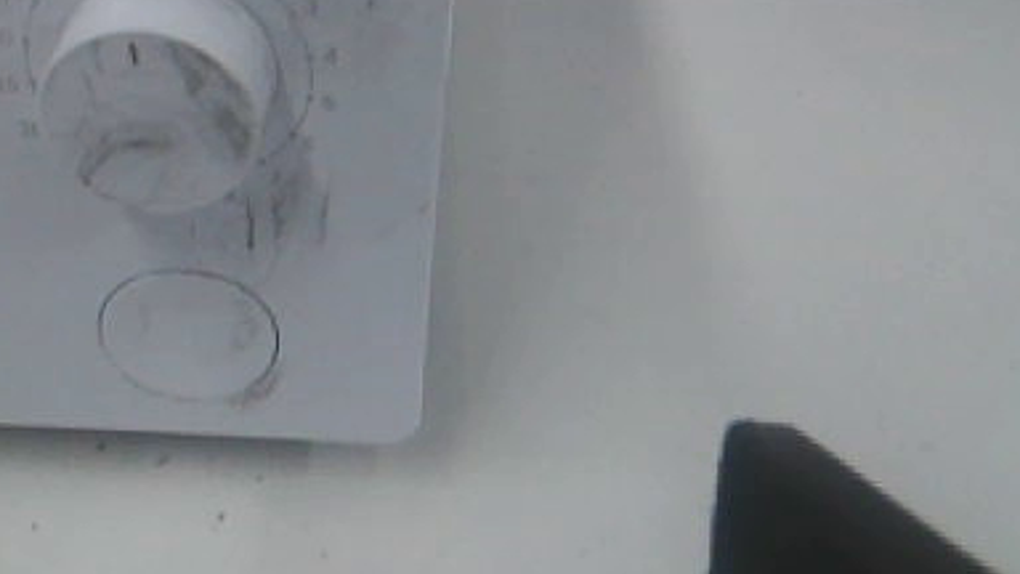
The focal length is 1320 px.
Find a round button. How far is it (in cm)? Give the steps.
Position in the image: (187, 336)
Opposite edges: (102, 336), (277, 336)
Size in the image = 277 - 102 = 175 px
Actual size: about 3.5 cm
Distance = focal length * actual size / size in the image = 1320 * 3.5 / 175 = 26.4 cm
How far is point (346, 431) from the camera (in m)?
0.278
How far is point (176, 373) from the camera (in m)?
0.269
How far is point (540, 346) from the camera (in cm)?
33.1
